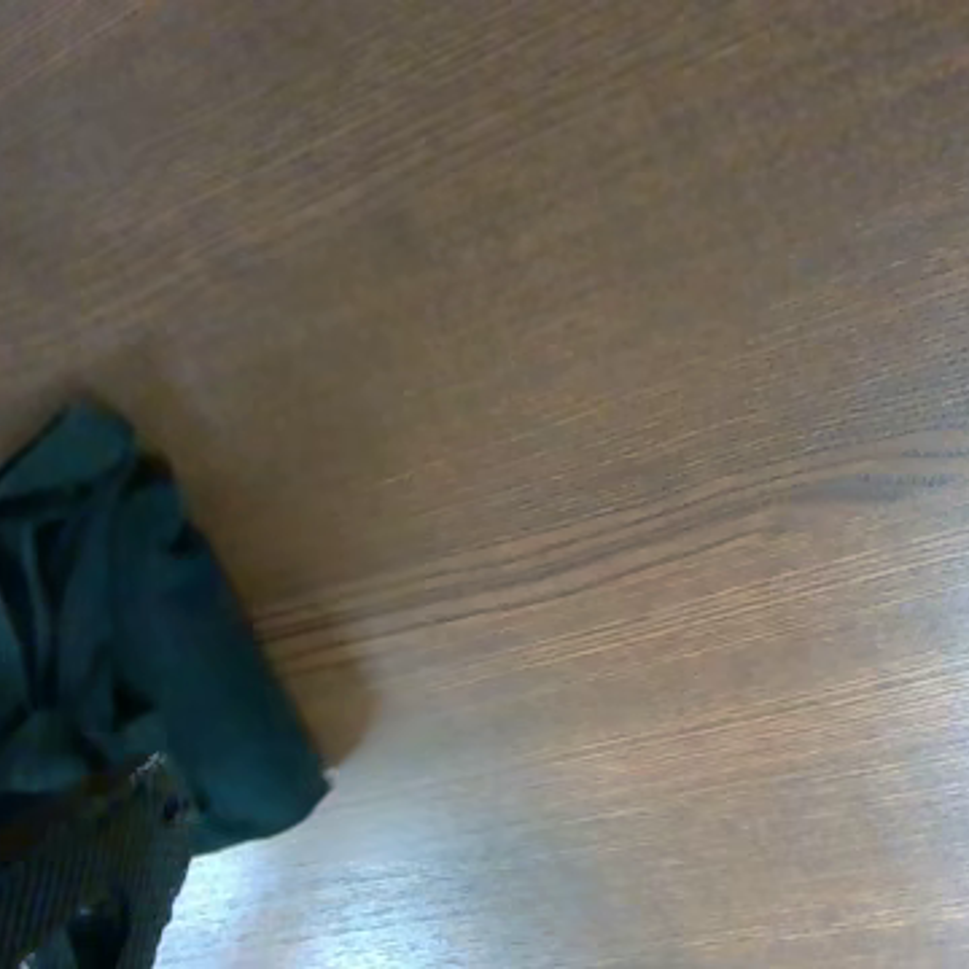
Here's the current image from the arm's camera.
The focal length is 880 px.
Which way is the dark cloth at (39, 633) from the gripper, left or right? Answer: Left
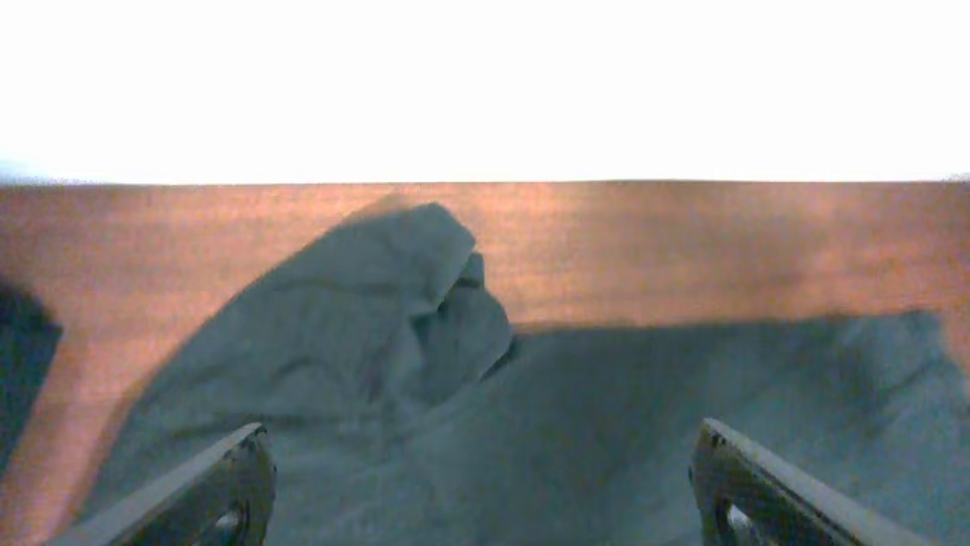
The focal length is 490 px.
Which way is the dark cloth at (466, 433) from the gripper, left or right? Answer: Left
